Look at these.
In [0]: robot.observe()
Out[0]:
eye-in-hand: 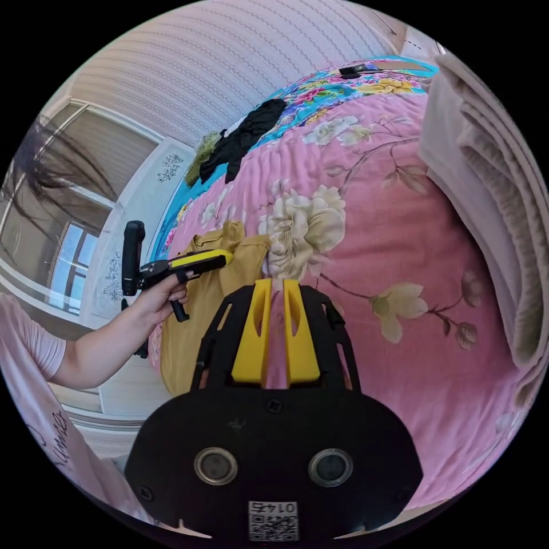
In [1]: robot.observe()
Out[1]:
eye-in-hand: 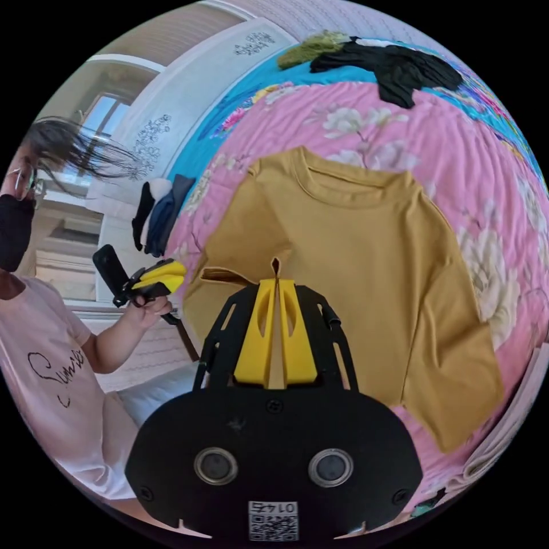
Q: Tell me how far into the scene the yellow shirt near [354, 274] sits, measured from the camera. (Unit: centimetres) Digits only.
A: 18.1
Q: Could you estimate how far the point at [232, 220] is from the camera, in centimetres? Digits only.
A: 28.8
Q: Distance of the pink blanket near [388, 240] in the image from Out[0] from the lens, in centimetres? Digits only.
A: 13.4
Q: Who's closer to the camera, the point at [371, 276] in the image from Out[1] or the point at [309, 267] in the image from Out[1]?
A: point at [371, 276] in the image from Out[1]
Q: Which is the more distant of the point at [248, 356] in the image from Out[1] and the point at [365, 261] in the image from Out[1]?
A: point at [365, 261] in the image from Out[1]
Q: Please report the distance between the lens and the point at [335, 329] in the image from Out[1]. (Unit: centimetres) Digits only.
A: 7.8
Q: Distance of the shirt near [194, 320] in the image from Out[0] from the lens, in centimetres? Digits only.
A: 30.8
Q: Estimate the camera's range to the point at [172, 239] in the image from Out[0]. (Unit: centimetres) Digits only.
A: 75.8
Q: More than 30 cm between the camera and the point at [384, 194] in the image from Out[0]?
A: No
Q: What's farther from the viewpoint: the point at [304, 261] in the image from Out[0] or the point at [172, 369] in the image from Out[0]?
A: point at [172, 369] in the image from Out[0]
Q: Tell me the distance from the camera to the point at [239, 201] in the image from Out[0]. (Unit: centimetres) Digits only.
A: 34.2
